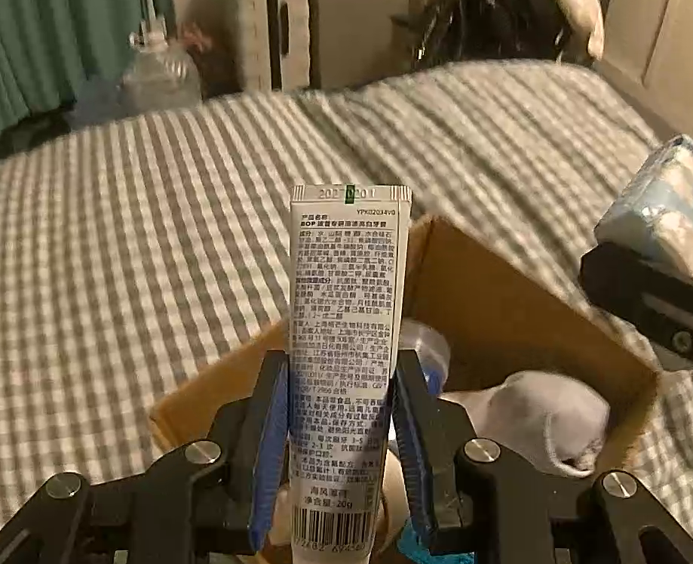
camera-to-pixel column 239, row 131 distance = 46.4cm
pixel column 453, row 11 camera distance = 104.4cm
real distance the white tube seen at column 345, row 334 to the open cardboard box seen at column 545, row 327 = 20.3cm
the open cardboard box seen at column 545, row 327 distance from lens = 26.6cm
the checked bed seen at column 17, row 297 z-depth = 33.1cm
